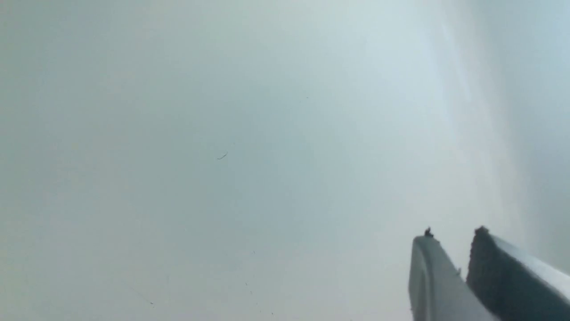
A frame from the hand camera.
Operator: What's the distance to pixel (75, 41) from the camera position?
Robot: 30.5 centimeters
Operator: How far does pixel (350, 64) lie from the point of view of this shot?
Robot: 39.7 centimeters
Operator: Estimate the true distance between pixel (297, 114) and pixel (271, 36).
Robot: 7.5 centimeters
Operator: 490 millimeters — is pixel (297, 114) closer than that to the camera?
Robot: Yep
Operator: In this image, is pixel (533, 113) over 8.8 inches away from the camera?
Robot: Yep
